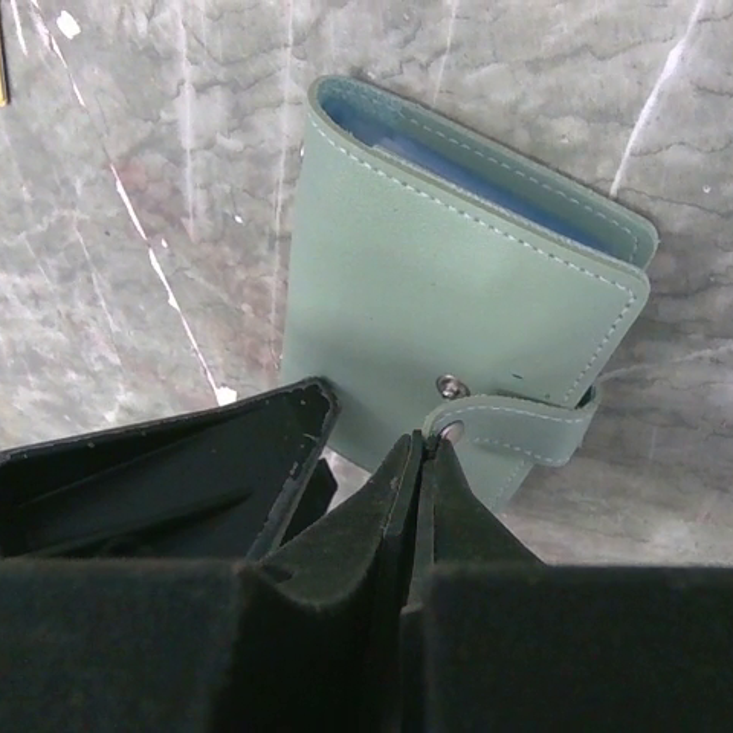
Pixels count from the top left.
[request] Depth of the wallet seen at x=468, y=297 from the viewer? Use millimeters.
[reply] 139 millimeters
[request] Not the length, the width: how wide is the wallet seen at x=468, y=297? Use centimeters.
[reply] 7.5 centimeters
